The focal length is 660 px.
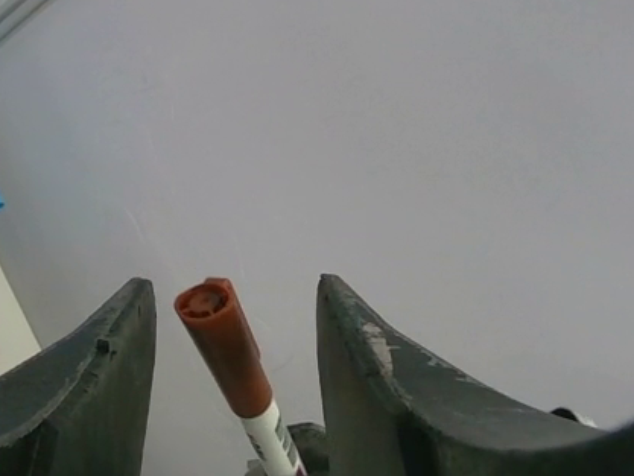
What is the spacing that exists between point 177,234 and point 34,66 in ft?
1.080

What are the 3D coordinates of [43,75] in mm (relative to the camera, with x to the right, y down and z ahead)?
(-387, -230, 881)

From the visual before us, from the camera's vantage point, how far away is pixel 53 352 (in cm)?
9.8

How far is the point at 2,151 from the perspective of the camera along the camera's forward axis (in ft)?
2.927

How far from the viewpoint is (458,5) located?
0.771 meters

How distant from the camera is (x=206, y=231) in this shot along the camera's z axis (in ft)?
2.715

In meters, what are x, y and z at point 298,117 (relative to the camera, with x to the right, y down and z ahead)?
(-0.025, -0.148, 0.807)

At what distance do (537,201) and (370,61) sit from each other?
249mm

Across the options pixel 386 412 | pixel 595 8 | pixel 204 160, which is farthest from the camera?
pixel 204 160

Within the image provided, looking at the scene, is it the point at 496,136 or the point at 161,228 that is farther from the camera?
the point at 161,228

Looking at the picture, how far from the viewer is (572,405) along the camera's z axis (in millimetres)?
741

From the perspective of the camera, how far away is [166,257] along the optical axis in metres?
0.838

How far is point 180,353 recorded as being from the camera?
0.831 meters

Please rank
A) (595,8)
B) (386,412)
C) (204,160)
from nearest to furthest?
1. (386,412)
2. (595,8)
3. (204,160)

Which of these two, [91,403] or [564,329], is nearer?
[91,403]

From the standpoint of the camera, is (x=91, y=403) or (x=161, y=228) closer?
(x=91, y=403)

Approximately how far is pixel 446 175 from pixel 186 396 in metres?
0.419

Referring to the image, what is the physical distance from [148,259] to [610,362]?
21.60 inches

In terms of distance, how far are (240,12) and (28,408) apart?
812 millimetres

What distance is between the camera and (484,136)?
76.3cm

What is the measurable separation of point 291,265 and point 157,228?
185 millimetres

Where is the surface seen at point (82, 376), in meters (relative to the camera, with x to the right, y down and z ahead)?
(-0.032, 0.019, 0.088)

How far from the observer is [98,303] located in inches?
33.67
